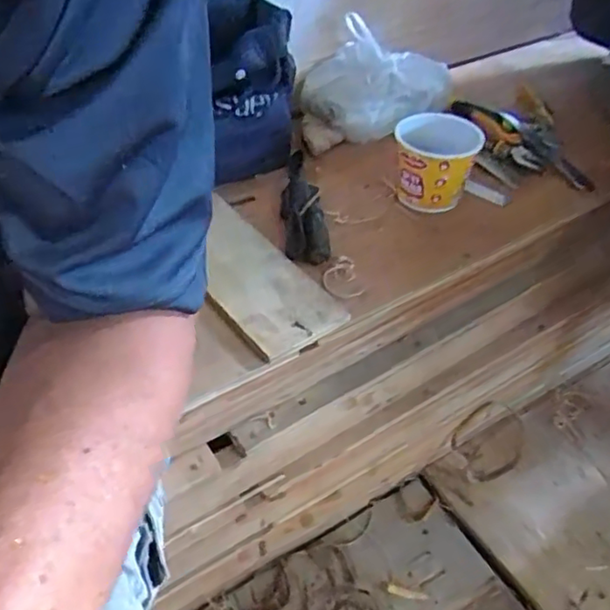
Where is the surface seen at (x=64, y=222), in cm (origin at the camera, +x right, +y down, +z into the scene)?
(-9.2, -3.2, 23.7)

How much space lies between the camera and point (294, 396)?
593mm

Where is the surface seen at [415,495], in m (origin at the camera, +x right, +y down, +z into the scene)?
(0.136, 0.236, 0.765)

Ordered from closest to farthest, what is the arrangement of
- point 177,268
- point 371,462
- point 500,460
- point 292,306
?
point 177,268
point 292,306
point 371,462
point 500,460

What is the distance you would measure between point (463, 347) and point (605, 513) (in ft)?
0.961

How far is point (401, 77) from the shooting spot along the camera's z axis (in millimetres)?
805

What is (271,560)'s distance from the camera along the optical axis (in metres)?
0.693

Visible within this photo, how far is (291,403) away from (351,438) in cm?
9.1

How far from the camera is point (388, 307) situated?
2.014 feet

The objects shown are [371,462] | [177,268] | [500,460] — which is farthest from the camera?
[500,460]

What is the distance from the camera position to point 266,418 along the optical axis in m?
0.568

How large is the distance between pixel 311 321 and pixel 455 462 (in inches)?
13.26

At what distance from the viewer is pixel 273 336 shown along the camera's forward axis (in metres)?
0.546

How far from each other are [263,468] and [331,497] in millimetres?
128

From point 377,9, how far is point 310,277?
49.0 centimetres

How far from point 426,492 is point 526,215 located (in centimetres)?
35.7

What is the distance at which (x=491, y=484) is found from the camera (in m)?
0.778

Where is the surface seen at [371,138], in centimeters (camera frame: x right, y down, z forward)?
(8.3, -20.6, 76.8)

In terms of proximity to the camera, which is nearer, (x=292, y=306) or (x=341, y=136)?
(x=292, y=306)

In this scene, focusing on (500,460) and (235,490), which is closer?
(235,490)

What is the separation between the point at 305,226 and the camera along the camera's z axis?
2.149 feet

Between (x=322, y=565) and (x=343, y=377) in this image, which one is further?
(x=322, y=565)

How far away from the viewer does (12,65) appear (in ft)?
0.654
